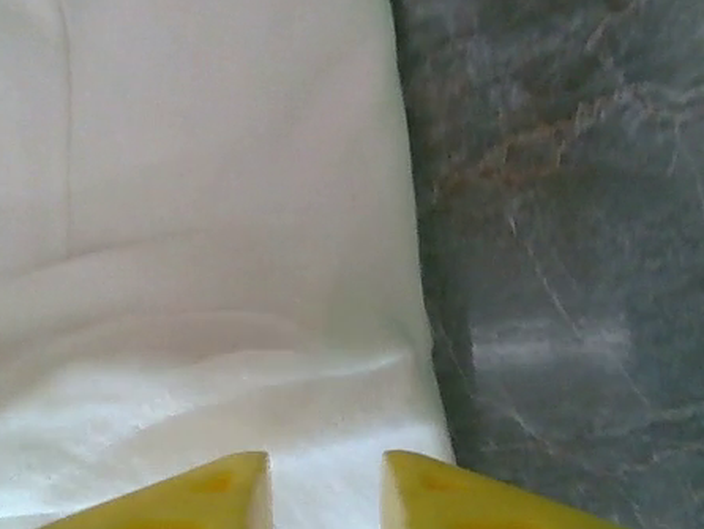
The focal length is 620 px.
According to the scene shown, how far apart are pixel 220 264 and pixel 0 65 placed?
0.196 ft

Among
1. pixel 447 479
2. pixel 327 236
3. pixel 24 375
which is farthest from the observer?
pixel 24 375

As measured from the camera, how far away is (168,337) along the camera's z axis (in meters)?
0.132

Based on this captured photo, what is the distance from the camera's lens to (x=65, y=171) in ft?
0.416

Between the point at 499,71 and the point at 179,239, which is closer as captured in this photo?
the point at 499,71

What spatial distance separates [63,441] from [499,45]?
0.435 feet

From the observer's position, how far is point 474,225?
0.375 feet

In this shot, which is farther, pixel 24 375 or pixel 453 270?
pixel 24 375

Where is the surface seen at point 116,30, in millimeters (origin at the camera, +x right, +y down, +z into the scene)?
(-43, -43, 110)

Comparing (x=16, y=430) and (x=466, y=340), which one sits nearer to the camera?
(x=466, y=340)

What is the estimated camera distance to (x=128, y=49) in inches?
4.36

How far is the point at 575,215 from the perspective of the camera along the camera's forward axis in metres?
0.108

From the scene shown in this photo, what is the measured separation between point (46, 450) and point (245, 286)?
0.074 meters

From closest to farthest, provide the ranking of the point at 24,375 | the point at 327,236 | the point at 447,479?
the point at 447,479
the point at 327,236
the point at 24,375

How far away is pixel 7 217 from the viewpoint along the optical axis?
0.135 metres

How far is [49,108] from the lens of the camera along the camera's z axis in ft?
0.399

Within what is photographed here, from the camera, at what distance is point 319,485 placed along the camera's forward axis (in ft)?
0.461

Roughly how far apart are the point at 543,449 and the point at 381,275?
5.5cm

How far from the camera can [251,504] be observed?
0.251 feet

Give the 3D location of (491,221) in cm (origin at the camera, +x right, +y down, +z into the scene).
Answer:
(2.5, -0.8, 11.3)

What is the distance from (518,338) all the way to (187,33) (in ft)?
0.277

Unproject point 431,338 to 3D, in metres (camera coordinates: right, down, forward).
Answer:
(0.016, 0.015, 0.128)

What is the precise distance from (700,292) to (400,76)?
64mm
